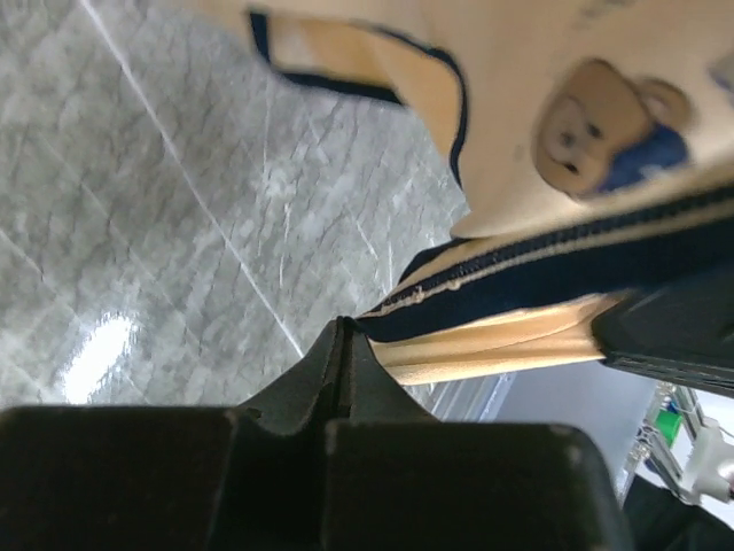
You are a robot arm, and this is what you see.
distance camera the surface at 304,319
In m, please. Approx. 0.269 m.
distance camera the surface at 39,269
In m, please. Approx. 0.182 m.
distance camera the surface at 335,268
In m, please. Approx. 0.276 m.
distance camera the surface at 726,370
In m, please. Approx. 0.128 m.
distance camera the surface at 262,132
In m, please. Approx. 0.231 m.
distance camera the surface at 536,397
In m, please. Approx. 0.472 m.
